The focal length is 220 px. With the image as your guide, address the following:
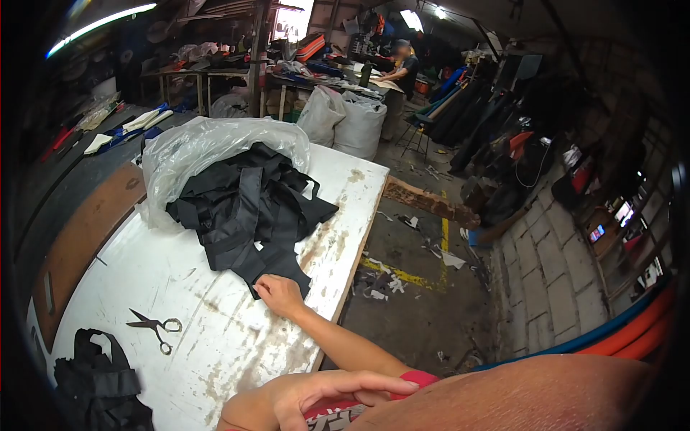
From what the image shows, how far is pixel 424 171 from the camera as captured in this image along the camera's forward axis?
2617 mm

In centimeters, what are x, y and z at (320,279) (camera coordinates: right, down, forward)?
(-7.2, 15.4, 55.2)

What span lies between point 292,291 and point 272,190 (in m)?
0.321

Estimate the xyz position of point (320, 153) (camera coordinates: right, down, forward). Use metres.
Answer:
(-0.119, -0.283, 0.911)

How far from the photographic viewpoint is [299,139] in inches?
28.61

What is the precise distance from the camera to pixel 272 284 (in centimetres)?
44.2

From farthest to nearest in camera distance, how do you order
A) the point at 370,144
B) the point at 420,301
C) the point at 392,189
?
1. the point at 370,144
2. the point at 420,301
3. the point at 392,189

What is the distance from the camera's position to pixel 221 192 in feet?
1.824

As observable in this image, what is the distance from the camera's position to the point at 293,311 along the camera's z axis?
42.8 centimetres

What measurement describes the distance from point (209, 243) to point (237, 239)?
7.5 centimetres

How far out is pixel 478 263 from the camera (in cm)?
174.6

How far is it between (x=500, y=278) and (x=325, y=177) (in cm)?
171.9

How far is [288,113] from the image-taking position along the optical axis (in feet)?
6.681

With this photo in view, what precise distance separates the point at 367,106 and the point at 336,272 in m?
1.494

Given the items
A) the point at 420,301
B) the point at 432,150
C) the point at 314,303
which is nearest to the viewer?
the point at 314,303

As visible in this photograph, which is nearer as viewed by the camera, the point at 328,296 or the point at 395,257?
the point at 328,296

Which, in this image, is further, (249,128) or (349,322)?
(349,322)

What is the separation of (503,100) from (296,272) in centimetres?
300.1

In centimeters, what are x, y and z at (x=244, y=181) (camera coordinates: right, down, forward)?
(-28.2, -10.3, 54.8)

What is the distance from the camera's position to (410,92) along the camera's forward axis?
95.29 inches

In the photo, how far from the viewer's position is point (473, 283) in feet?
5.284

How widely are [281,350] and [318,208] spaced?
1.329 feet

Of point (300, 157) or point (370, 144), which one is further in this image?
point (370, 144)
